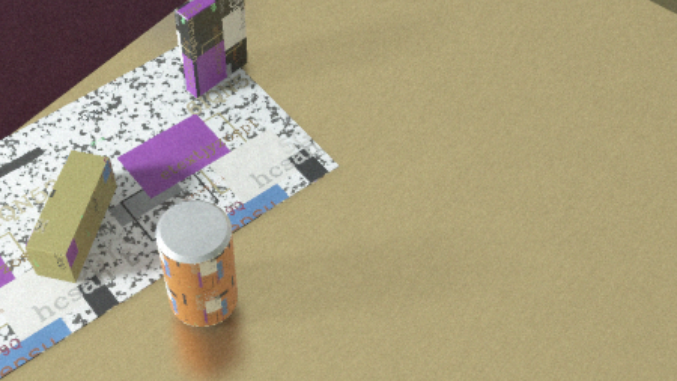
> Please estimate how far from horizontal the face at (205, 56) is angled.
Around 90 deg.
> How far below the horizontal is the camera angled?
Around 54 deg.
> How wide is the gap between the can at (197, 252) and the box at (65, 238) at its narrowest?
Around 92 mm.
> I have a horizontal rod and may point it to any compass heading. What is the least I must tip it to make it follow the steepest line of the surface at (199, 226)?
Around 0 deg.
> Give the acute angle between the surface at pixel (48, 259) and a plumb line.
Around 1 deg.
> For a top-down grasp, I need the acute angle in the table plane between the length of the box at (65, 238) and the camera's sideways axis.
Around 78 deg.
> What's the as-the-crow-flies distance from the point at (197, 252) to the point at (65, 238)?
Around 161 mm.
